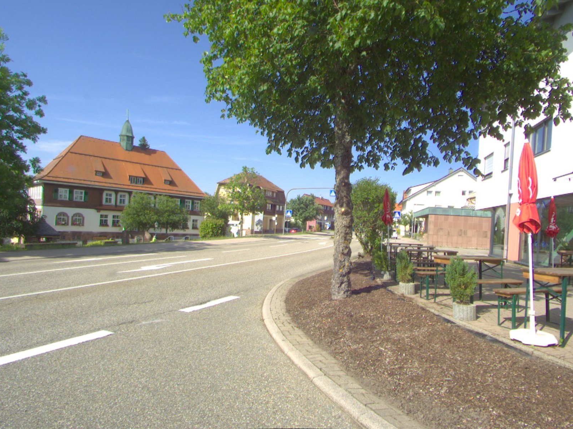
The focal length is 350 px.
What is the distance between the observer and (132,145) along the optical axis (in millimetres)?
67271

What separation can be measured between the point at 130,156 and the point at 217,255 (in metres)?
56.9

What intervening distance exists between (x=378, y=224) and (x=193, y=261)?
925cm

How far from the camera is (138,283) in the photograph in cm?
882

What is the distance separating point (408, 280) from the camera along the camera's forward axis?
268 inches

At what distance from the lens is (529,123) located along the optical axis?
6.77 meters

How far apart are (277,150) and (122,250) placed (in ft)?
40.7

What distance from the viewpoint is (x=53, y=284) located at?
8426 mm

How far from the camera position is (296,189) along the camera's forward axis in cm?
4498

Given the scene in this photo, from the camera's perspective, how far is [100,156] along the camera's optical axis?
202ft

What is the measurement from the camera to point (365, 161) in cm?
833

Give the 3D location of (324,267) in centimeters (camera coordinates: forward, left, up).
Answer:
(1289, -139, -190)

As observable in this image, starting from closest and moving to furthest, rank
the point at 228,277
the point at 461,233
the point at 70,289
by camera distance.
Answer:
the point at 70,289
the point at 228,277
the point at 461,233

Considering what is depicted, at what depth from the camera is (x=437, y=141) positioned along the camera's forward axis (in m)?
7.55

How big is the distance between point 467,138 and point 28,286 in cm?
1016

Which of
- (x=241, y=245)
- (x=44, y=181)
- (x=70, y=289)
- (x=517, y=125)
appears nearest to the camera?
(x=517, y=125)

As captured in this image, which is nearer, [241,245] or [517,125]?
[517,125]

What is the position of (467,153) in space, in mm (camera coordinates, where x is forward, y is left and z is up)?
(7672, -3963, 1277)

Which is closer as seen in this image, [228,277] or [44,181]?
[228,277]

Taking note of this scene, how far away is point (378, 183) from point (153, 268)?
10.7 meters

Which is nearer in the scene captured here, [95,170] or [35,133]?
[35,133]

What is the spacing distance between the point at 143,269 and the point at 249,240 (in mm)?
18796

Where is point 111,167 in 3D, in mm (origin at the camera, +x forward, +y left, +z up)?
(61631, 30466, 7879)
